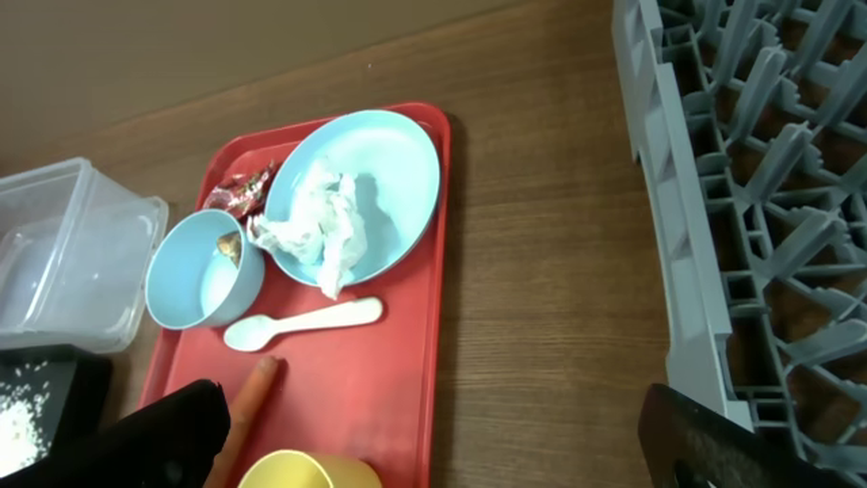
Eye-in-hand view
Up or down relative to the camera picture to get the arm pointing at the grey rack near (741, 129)?
=> up
How far is the candy wrapper near (236, 195) displaced sideways from the gripper fingers in cm?
=> 21.3 centimeters left
Tell me the sideways offset of the plate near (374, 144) relative to the end effector. Measure in cm.
=> 5.8 centimeters left
